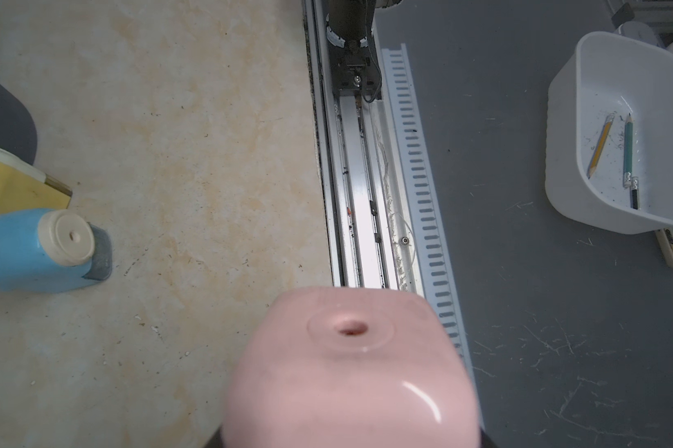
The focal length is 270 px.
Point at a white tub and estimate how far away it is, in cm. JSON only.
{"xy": [621, 75], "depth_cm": 43.4}
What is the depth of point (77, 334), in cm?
34.4
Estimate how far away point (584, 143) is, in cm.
44.1
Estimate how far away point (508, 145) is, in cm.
44.2
